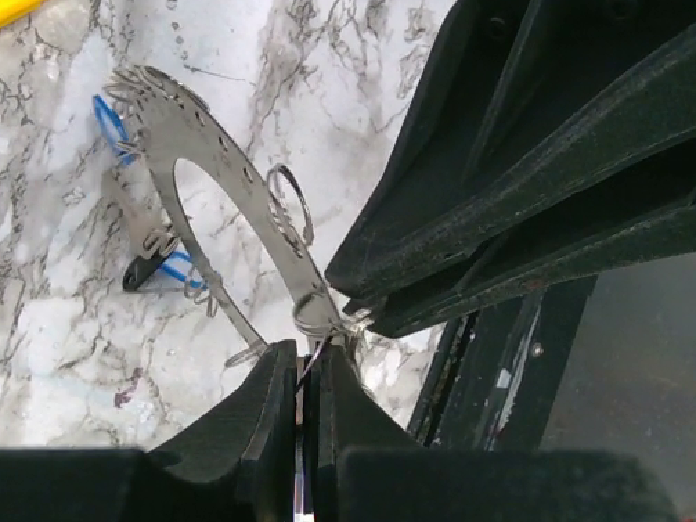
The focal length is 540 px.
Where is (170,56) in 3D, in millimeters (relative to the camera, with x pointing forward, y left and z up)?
(309, 101, 116)

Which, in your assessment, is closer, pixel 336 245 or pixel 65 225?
pixel 65 225

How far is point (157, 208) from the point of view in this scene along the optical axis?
30.6cm

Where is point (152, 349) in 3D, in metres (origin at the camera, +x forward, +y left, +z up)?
(0.309, 0.113, -0.052)

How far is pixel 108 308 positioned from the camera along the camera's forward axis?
0.971 feet

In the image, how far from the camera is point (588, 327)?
51.8 centimetres

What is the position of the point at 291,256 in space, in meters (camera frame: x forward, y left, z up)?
(0.154, 0.016, 0.001)

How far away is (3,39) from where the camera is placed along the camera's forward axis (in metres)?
0.266

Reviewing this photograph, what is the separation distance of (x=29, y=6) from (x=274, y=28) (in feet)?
0.445

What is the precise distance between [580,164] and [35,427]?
29.5 cm

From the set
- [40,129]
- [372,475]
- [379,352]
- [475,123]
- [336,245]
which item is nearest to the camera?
[372,475]

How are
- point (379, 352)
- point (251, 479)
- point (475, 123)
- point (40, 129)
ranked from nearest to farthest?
point (251, 479) < point (475, 123) < point (40, 129) < point (379, 352)

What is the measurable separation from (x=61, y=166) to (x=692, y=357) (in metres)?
0.662

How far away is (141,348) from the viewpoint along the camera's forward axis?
12.05 inches

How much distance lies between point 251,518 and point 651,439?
0.653m

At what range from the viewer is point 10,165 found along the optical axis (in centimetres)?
26.9

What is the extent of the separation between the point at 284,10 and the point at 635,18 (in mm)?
274

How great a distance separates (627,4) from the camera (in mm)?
110

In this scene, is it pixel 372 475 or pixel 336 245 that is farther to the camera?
pixel 336 245

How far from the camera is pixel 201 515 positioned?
0.046m

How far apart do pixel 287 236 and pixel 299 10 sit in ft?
0.821

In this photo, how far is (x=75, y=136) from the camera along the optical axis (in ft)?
0.933

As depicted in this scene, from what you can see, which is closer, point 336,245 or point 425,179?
point 425,179
